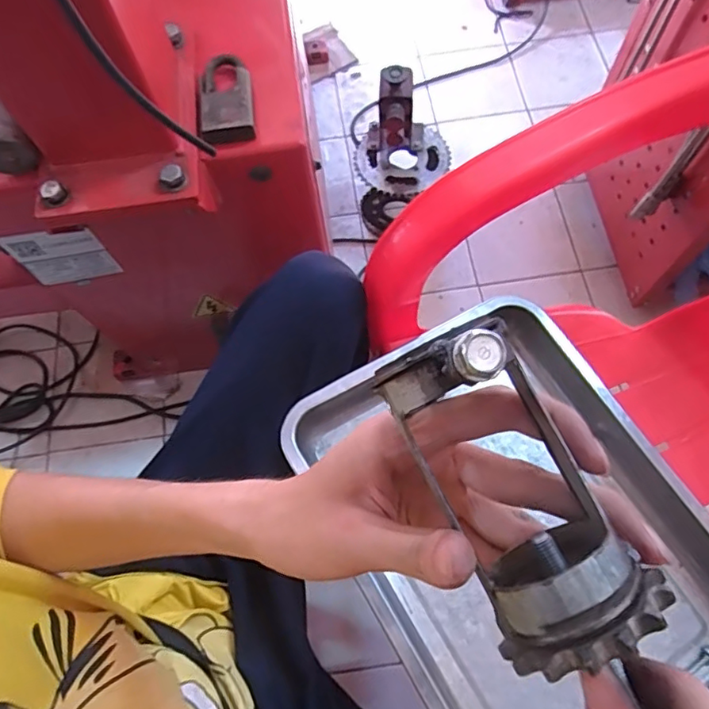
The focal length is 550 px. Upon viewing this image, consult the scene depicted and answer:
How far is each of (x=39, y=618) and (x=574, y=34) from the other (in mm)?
1514

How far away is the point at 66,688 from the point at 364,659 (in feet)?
2.03

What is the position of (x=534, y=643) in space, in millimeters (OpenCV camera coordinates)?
(55, 89, 170)

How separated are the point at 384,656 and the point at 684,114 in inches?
31.01

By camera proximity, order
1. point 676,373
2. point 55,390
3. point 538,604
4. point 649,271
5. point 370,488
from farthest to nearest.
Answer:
1. point 55,390
2. point 649,271
3. point 676,373
4. point 370,488
5. point 538,604

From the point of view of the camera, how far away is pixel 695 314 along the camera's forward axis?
0.56m

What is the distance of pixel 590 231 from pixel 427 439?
41.13 inches

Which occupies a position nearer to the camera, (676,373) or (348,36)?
(676,373)

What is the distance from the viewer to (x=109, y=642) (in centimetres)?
34.3

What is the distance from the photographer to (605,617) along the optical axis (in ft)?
0.53

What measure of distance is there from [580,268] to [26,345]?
1.08m

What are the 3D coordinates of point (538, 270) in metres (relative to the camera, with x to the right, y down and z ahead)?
(0.366, -0.168, 1.106)

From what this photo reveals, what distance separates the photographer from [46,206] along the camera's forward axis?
1.654ft

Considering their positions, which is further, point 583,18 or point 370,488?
point 583,18

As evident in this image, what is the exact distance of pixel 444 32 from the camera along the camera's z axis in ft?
4.37

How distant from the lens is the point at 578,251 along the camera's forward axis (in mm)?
1102

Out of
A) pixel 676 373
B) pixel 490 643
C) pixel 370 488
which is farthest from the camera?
pixel 676 373

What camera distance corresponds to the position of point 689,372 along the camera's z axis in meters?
0.58

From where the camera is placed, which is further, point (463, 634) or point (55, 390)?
point (55, 390)

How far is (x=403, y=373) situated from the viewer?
178 mm

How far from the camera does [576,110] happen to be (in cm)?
44.7

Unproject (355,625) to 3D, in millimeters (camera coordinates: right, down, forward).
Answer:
(2, 413, 846)
